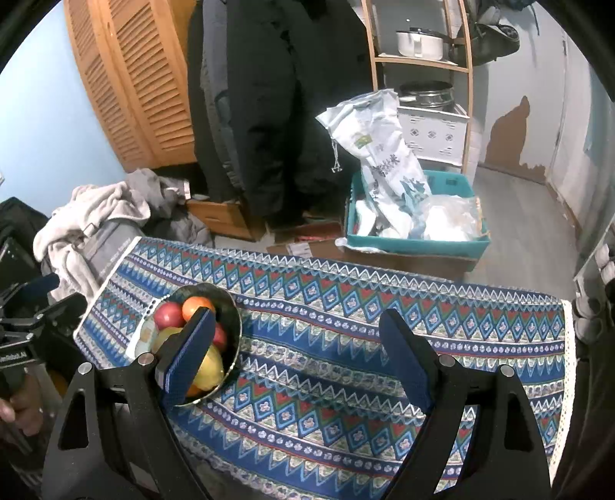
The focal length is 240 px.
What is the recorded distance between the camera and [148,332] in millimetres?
416

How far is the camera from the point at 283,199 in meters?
0.685

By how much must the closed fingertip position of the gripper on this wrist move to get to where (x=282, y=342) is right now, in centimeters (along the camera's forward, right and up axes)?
(22.4, -2.4, -11.1)

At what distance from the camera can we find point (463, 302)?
0.324 meters

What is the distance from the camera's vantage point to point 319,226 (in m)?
0.854

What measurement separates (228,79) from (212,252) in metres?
0.421

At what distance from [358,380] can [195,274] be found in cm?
40.9

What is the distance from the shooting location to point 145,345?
39.0cm

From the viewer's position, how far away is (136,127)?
745 millimetres

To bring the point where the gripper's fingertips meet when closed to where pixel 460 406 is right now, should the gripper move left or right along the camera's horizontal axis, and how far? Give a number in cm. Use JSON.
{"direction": "right", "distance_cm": 4.8}

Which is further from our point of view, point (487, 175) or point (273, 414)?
point (487, 175)

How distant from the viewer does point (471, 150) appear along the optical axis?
770mm

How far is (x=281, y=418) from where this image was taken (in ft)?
0.892

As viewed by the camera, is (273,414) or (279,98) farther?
(279,98)

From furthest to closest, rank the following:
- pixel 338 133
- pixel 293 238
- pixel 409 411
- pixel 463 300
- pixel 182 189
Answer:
pixel 182 189, pixel 293 238, pixel 338 133, pixel 463 300, pixel 409 411

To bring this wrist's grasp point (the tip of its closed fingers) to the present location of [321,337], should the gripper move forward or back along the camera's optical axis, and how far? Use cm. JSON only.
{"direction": "forward", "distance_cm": 22.5}

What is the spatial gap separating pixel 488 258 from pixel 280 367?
3.115 feet

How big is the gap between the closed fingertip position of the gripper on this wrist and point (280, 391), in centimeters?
24.4

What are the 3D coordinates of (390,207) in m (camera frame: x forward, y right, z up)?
(0.536, 0.224, 0.099)

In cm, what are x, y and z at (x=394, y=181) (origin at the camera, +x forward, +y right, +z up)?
(49.9, 22.3, 15.5)

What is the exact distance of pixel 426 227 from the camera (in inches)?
19.44

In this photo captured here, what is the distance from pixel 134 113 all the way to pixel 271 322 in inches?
38.24

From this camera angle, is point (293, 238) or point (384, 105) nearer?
point (384, 105)

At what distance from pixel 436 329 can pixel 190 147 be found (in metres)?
0.905

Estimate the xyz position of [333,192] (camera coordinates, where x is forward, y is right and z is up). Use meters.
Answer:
(0.663, 0.102, 0.160)

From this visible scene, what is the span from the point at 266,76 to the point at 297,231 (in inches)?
22.60

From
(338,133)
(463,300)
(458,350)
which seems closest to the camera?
(458,350)
